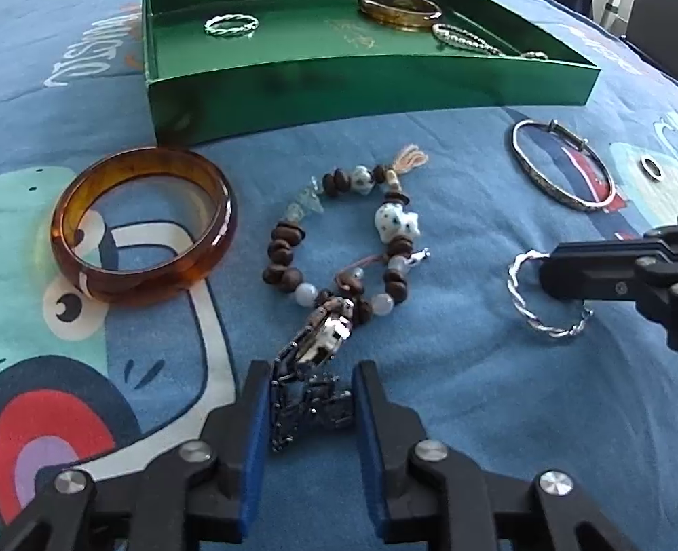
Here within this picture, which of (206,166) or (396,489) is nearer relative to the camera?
(396,489)

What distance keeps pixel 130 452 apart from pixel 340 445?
62mm

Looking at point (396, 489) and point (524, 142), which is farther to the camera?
point (524, 142)

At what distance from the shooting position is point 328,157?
0.18m

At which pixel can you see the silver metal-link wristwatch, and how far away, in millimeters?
[313,383], 114 millimeters

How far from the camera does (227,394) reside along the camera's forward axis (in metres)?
0.12

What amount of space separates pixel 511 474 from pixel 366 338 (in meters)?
0.07

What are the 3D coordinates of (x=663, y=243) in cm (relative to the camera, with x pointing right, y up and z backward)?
(12.3, 1.1, -12.2)

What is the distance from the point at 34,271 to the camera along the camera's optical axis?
0.13 meters

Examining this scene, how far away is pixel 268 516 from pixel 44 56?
0.35 metres

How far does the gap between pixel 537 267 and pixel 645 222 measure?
105 mm

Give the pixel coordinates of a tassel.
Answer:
(411,159)

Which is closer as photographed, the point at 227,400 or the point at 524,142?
the point at 227,400

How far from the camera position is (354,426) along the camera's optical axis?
0.11 m

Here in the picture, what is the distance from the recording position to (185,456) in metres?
0.07

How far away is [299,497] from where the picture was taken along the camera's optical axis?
10.3 cm

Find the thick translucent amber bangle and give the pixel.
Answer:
(144,237)

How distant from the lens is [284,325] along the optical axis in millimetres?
136

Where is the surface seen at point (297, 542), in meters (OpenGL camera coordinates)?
(-0.010, -0.072, -0.095)

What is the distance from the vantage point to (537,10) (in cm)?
48.2
